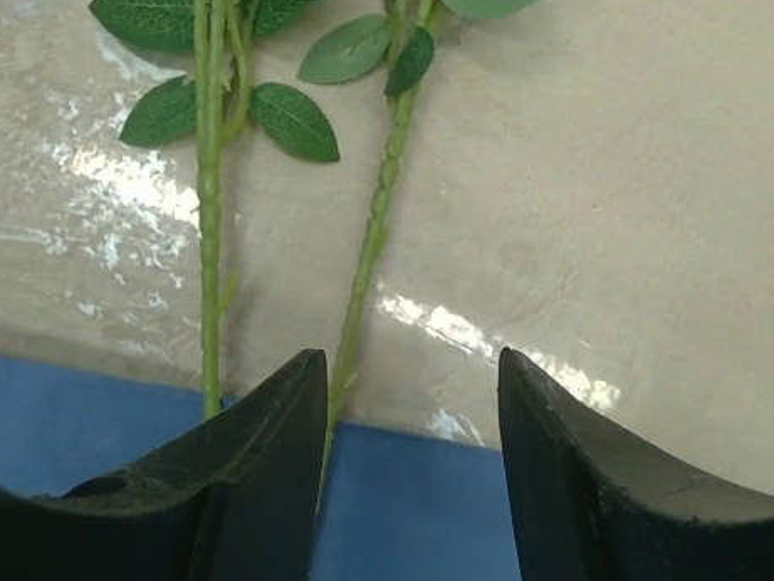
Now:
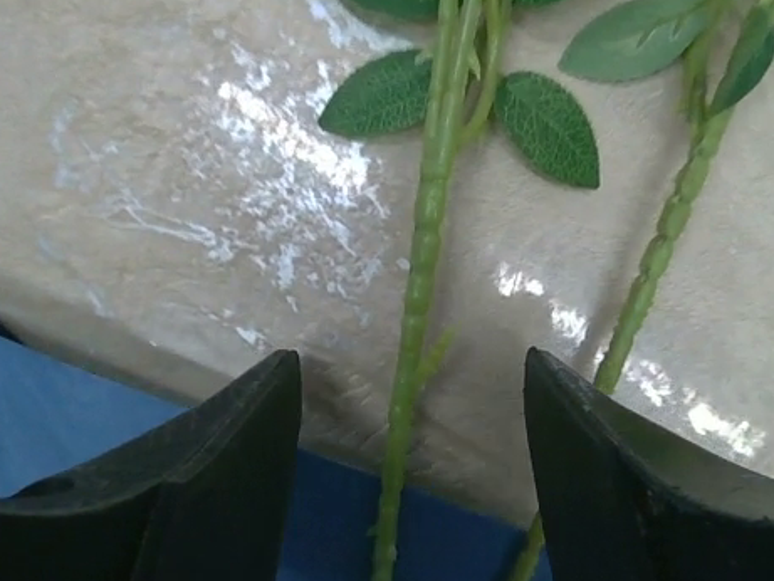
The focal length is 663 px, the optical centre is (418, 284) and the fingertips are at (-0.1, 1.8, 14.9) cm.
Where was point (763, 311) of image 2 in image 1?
[472, 232]
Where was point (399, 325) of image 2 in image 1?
[200, 278]
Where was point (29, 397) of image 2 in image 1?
out of view
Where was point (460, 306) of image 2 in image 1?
[249, 260]
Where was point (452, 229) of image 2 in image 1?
[235, 204]
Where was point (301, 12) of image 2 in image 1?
[95, 57]
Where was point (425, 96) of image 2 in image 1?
[195, 108]
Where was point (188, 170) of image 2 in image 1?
[20, 188]
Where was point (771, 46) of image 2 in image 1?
[431, 48]
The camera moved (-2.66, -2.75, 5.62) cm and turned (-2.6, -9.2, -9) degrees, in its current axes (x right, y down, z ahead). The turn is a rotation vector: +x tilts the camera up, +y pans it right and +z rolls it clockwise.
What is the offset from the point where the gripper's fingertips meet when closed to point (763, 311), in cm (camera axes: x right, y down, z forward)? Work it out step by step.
In image 1: (472, 232)
Lens distortion: small
With the camera's turn undone = (472, 232) rotated by (2.6, 9.2, 9) degrees = (592, 218)
Parallax in x = 592 - 763 = -171 px
Pixels from centre = 592 - 418 = 174 px
Depth = (focal length · move right - pixels from centre · move ahead) / parallax = (663 · (-2.66) - 174 · 5.62) / (-171) = (-1763.58 - 977.88) / (-171) = -2741.46 / (-171) = 16.0 cm
Right of the camera = (x - centre x) · depth / focal length = (763 - 418) · 16.0 / 663 = 8.3 cm
Down from the camera = (y - centre y) · depth / focal length = (311 - 284) · 16.0 / 663 = 0.7 cm
From the fingertips = (right, down, depth) - fingertips = (8.3, 0.7, 16.0) - (-0.1, 1.8, 14.9) = (8.4, -1.1, 1.1) cm
Between the fingers? no
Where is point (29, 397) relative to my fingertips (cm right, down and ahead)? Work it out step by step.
In image 1: out of view, so can't triangulate
Depth ≈ 15.2 cm
Right of the camera = (x - centre x) · depth / focal length = (29 - 418) · 15.2 / 663 = -8.9 cm
Down from the camera = (y - centre y) · depth / focal length = (397 - 284) · 15.2 / 663 = 2.6 cm
From the fingertips = (right, down, depth) - fingertips = (-8.9, 2.6, 15.2) - (-0.1, 1.8, 14.9) = (-8.8, 0.8, 0.3) cm
Between the fingers? no
